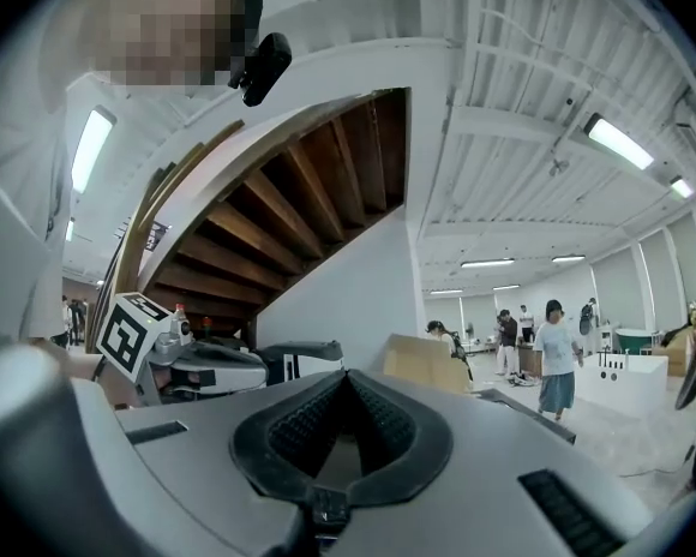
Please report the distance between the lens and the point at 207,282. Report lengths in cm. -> From the lens, the point at 207,282 is about 119.0 centimeters away.
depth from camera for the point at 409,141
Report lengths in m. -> Measured from the camera, the point at 409,141 is 0.996 meters away.
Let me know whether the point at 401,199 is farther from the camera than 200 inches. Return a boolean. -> False
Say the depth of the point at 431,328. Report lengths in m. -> In camera coordinates, the point at 431,328 has a depth of 2.615 meters.
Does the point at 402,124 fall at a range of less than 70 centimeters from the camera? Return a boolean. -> False
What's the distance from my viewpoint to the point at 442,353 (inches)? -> The estimated depth of the point at 442,353 from the camera is 56.0 inches.
